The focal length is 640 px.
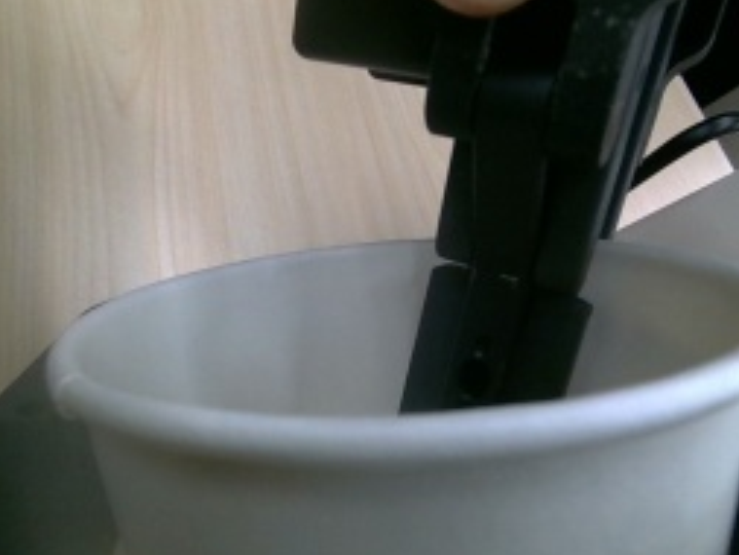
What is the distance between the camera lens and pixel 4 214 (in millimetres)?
195

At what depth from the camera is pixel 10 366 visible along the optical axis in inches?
6.88

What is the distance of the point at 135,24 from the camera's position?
0.267 metres

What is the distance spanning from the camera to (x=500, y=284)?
0.265ft

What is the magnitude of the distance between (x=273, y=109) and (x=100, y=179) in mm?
94

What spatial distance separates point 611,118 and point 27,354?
172 mm

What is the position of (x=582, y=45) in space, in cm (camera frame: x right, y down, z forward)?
(2.1, -2.3, 6.5)

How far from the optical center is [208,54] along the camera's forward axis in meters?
0.283

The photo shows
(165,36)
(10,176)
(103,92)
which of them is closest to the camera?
(10,176)

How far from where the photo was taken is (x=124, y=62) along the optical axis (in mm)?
253

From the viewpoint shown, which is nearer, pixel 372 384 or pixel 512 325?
pixel 512 325

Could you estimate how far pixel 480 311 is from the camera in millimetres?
75

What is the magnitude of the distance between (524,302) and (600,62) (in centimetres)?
2.7

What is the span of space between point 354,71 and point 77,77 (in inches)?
5.76

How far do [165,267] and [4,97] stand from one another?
0.083m

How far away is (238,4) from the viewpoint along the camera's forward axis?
0.312 metres

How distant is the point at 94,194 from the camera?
21.6cm

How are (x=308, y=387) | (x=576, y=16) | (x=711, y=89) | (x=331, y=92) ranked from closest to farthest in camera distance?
(x=576, y=16)
(x=308, y=387)
(x=331, y=92)
(x=711, y=89)

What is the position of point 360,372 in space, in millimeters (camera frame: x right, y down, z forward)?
(-2, 15, 103)

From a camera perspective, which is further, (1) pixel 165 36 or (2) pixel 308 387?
(1) pixel 165 36

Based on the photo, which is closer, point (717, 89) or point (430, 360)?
point (430, 360)

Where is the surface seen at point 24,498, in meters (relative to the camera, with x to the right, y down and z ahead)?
(-0.036, 0.023, 0.064)

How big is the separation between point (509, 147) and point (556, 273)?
1.9cm
